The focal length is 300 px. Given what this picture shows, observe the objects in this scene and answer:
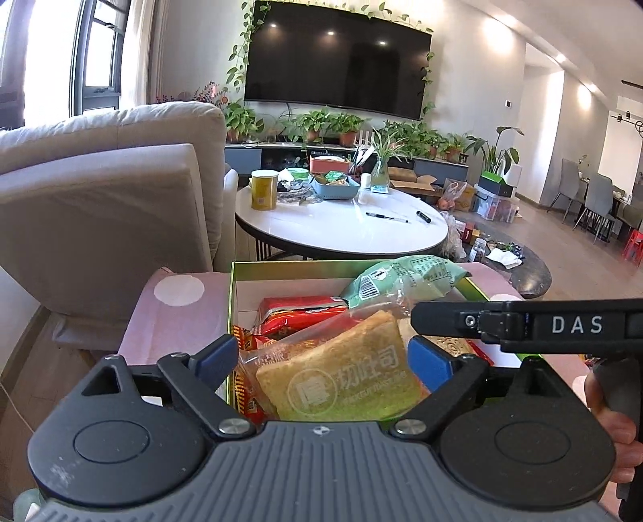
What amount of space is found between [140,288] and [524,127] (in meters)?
4.441

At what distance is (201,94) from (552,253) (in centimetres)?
336.8

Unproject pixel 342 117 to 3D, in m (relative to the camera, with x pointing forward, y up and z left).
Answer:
(2.290, 1.267, -0.177)

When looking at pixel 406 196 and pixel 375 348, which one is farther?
pixel 406 196

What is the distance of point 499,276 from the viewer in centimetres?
48.3

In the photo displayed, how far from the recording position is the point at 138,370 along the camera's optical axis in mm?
81

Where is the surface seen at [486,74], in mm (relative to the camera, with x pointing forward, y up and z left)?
(2382, 2114, -1796)

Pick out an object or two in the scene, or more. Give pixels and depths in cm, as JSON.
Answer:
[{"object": "round white table", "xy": [341, 231], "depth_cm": 84.5}, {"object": "green-rimmed white box", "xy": [281, 266], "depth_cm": 33.2}, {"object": "grey armchair", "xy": [100, 200], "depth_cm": 35.8}]

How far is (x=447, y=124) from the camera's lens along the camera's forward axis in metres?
2.623

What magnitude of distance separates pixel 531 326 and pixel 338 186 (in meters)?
1.014

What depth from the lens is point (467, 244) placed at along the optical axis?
3.505 ft

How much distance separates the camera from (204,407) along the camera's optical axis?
65 mm

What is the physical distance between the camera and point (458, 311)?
12.5 centimetres

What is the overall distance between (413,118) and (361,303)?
2.789 m

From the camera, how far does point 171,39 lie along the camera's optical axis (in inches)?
65.24

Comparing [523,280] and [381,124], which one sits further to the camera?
[381,124]

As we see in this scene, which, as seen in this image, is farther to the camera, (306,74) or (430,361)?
(306,74)

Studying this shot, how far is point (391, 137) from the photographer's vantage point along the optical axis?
245.4cm
